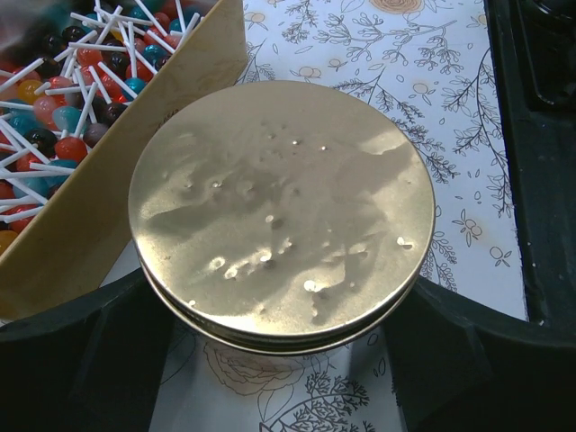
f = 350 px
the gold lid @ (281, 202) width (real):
7.7 centimeters
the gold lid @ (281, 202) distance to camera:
9.0 centimeters
